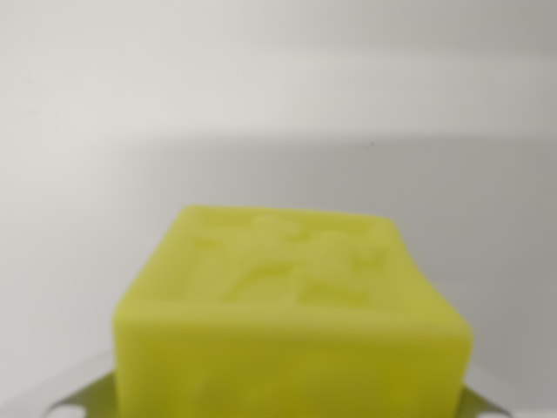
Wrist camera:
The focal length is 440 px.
Question: From the camera's point of view, is the surface at (176, 59) more than 0.3 m away?
Answer: no

Question: From the camera's point of view, is the surface at (251, 50) more than 0.091 m away?
Answer: yes

Question: From the camera's point of view, is the surface at (499, 167) more than 0.1 m away?
Answer: yes

Question: From the camera's point of view, is the surface at (53, 221) more than 0.1 m away?
Answer: yes

